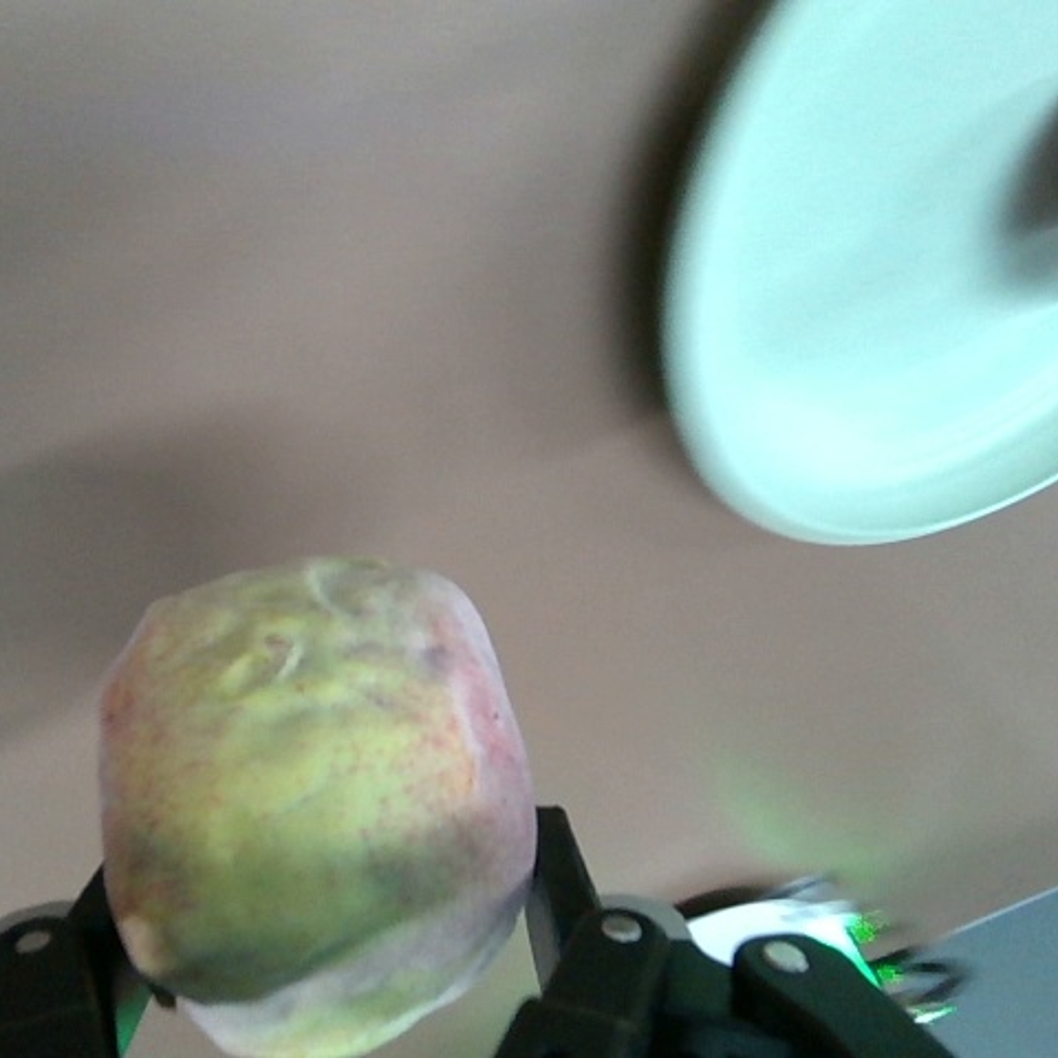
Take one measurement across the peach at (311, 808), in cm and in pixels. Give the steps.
Physical span ~ 6.5 cm
Endpoints: (102, 817), (531, 799)
Span in the image = sqrt((531 - 102)**2 + (817 - 799)**2) = 429 px
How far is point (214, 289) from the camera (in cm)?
21.5
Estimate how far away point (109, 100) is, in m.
0.185
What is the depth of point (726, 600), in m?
0.339
